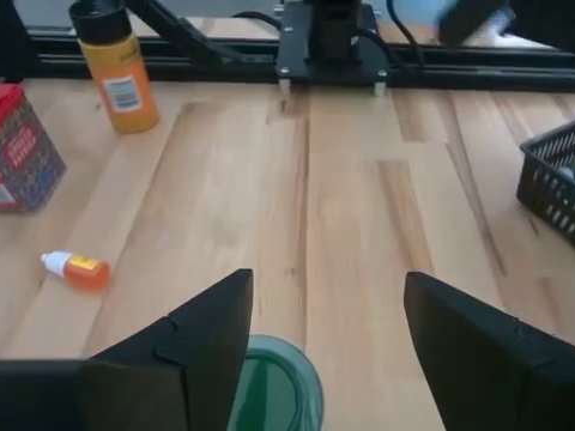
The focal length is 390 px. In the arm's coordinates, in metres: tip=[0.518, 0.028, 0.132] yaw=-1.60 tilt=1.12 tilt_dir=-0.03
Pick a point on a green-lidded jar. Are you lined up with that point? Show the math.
Green-lidded jar: pixel (280, 396)
Where the gripper would land, going straight down: (316, 428)
Gap right in the picture ≈ -0.015 m
Gap up in the picture ≈ -0.018 m (measured parallel to the ground, though from here the point appears above the landing spot)
Picture right, in the arm's axes = (cos(yaw), sin(yaw)) = (cos(-1.60), sin(-1.60)) = (-0.029, -1.000)
Picture up, in the arm's axes = (-sin(yaw), cos(yaw)) = (1.000, -0.029)
Move = gap right × picture right + gap up × picture up = -0.015 × (-0.029, -1.000) + (-0.018) × (1.000, -0.029) = (-0.018, 0.016) m
New position = tip + move = (0.518, 0.028) + (-0.018, 0.016) = (0.500, 0.044) m
Distance to move = √((-0.018)² + 0.016²) = 0.024 m
Lined up (within 0.02 m)? 0.024 ≥ 0.02, so no
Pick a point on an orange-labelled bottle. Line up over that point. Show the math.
Orange-labelled bottle: pixel (85, 271)
Where the gripper would land, going straight down: (316, 428)
Gap right in the picture ≈ -0.152 m
Gap up in the picture ≈ 0.089 m
Picture right, in the arm's axes = (cos(yaw), sin(yaw)) = (cos(-1.60), sin(-1.60)) = (-0.029, -1.000)
Picture up, in the arm's axes = (-sin(yaw), cos(yaw)) = (1.000, -0.029)
Move = gap right × picture right + gap up × picture up = -0.152 × (-0.029, -1.000) + 0.089 × (1.000, -0.029) = (0.093, 0.149) m
New position = tip + move = (0.518, 0.028) + (0.093, 0.149) = (0.611, 0.177) m
Distance to move = √(0.093² + 0.149²) = 0.176 m
Lined up before moving (within 0.02 m)? 0.176 ≥ 0.02, so no
